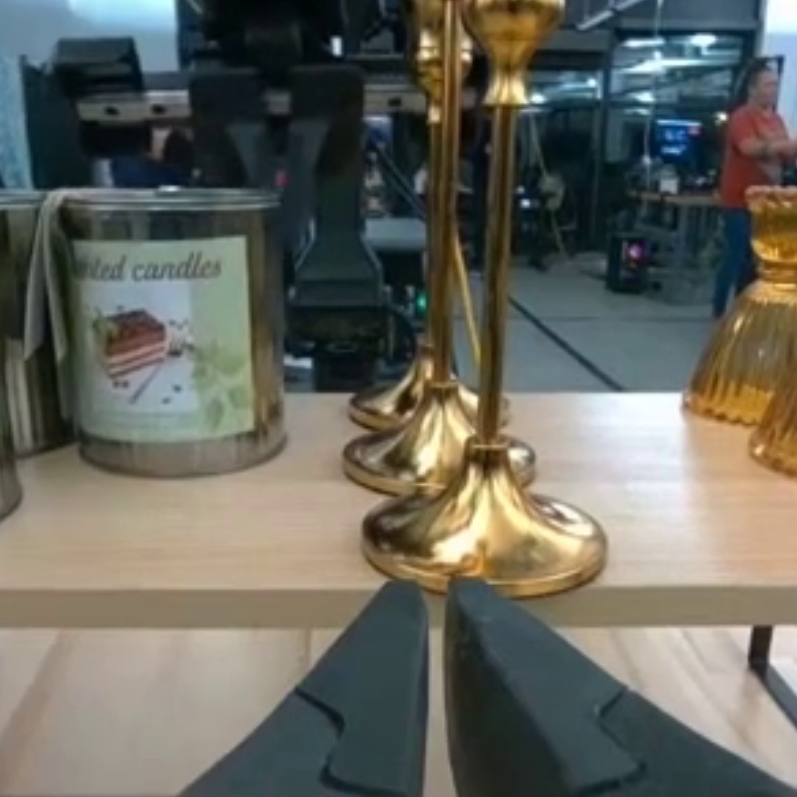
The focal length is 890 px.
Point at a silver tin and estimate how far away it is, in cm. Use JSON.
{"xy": [176, 416], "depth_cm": 29.1}
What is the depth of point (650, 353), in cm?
458.8
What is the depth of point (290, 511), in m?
0.276
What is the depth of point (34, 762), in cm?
38.7
